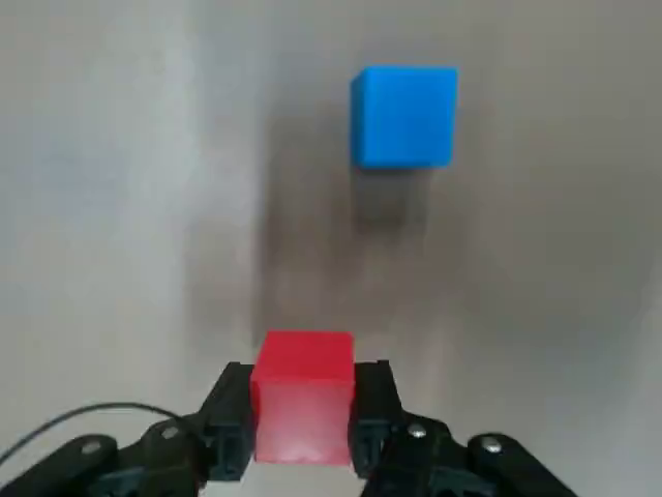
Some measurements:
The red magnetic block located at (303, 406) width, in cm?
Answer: 3.1 cm
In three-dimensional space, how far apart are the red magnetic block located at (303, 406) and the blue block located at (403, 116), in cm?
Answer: 10.9 cm
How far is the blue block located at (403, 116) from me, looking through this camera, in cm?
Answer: 15.1 cm
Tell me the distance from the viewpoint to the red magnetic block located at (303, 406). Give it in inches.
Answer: 4.8 in
